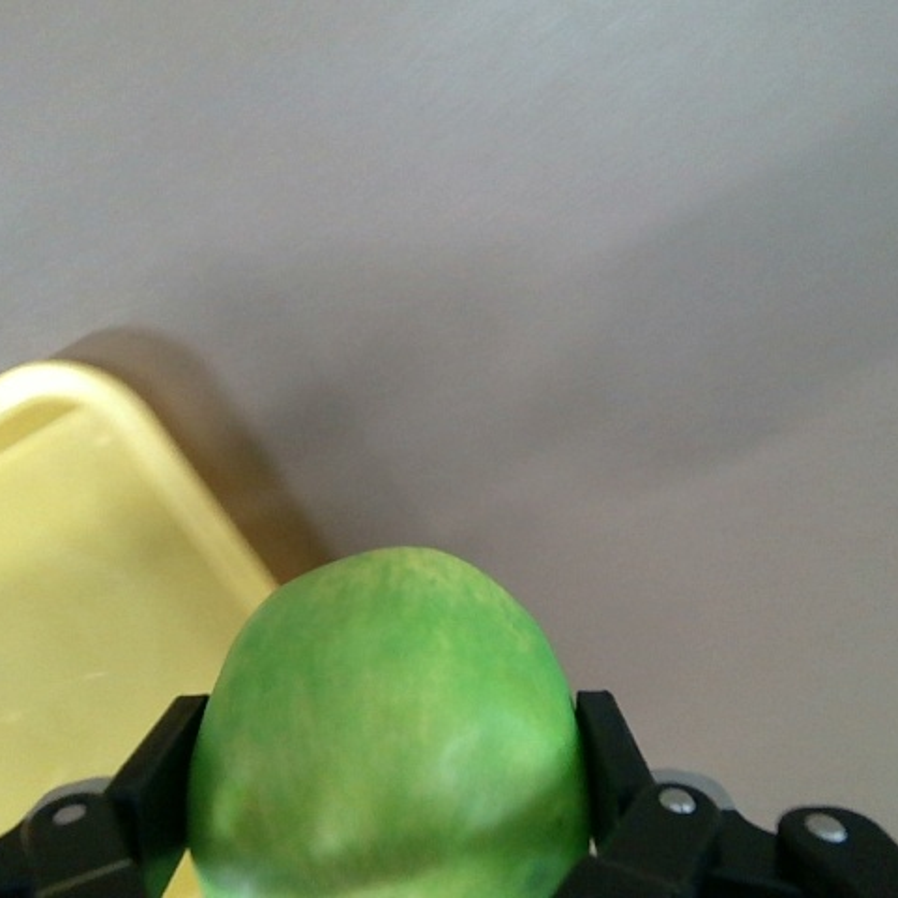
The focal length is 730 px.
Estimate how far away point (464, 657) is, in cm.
13.0
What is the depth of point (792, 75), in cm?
24.5
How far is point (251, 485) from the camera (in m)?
0.30
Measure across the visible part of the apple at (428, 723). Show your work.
Real span ≈ 7.1 cm
Opposite edges: (202, 723), (575, 723)
Span in pixels = 575 − 202 = 373 px
